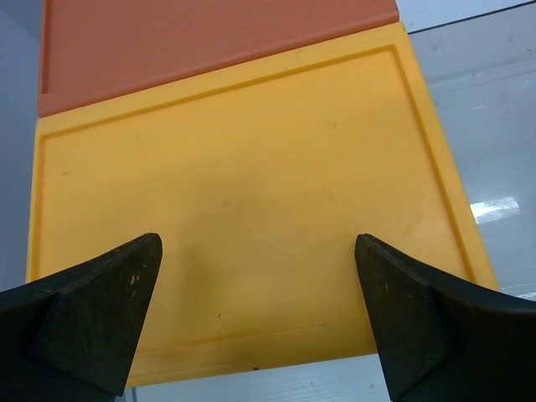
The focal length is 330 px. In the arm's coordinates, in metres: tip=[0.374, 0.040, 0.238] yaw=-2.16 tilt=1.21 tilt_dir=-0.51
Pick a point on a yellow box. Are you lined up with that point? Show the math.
Yellow box: at (257, 163)
Spot straight below the gripper: (264, 247)
Gap right in the image ~ -0.003 m
Gap up in the image ~ 0.045 m
Image right, in the arm's axes = (cos(yaw), sin(yaw)) = (cos(-2.16), sin(-2.16)) = (-0.556, -0.831)
Image up, in the arm's axes = (-sin(yaw), cos(yaw)) = (0.831, -0.556)
Move = gap right * image right + gap up * image up = -0.003 * (-0.556, -0.831) + 0.045 * (0.831, -0.556) = (0.039, -0.023) m
Goal = tip + move = (0.374, 0.040) + (0.039, -0.023) = (0.413, 0.017) m
Length of the move = sqrt(0.039**2 + (-0.023)**2) = 0.045 m
Lined up (within 0.02 m)? 0.045 >= 0.02, so no
